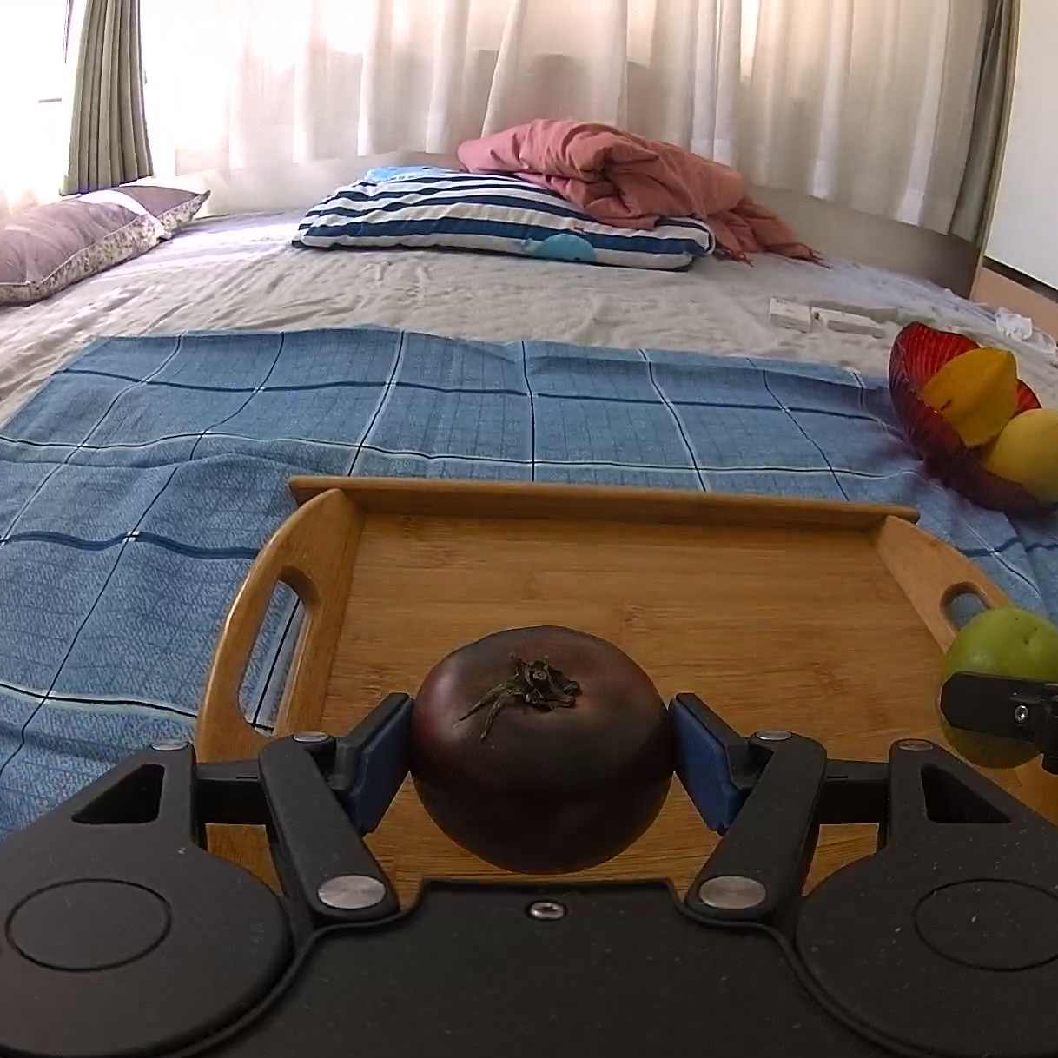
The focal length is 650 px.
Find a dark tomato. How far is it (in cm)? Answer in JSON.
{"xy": [540, 747], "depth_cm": 12.0}
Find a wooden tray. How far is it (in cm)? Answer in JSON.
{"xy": [610, 574], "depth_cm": 31.2}
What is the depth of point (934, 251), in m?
1.46
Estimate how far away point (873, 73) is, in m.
1.17
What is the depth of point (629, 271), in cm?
92.1
